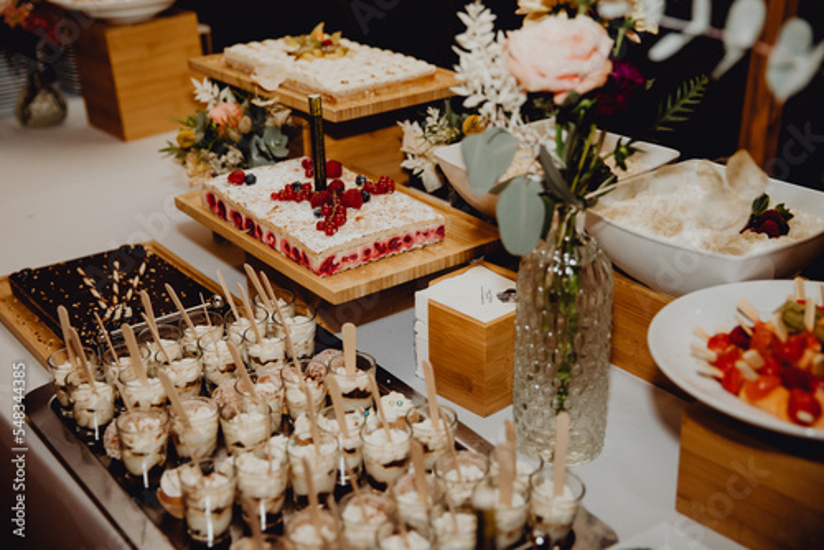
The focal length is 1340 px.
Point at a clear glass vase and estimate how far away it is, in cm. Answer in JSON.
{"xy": [562, 340], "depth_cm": 112.0}
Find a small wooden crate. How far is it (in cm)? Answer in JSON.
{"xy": [472, 354], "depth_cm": 122.3}
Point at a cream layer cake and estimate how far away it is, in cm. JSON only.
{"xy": [323, 214], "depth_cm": 140.4}
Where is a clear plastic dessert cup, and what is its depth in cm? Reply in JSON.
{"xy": [264, 483], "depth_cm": 108.1}
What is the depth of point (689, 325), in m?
1.135
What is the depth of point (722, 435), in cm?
105.4
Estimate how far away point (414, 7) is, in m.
1.844
